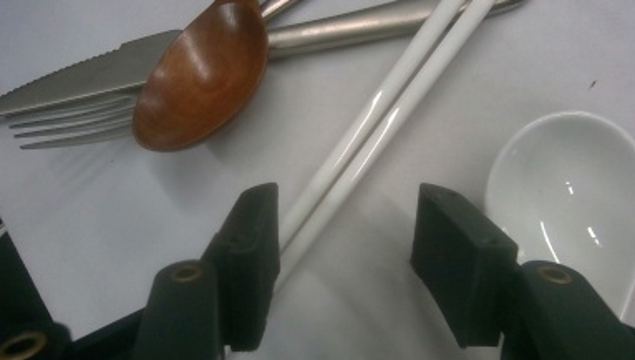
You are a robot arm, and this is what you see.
am i right that the knife @ (x=70, y=75) is further from camera than the white ceramic spoon @ (x=576, y=193)
=> Yes.
What is the distance between the camera and the wooden spoon @ (x=204, y=78)?
=> 119 mm.
Depth of the fork @ (x=70, y=126) from the viewer?
=> 145 mm.
How much is the distance from the white ceramic spoon @ (x=576, y=193) to the knife @ (x=70, y=75)?
=> 187 mm.
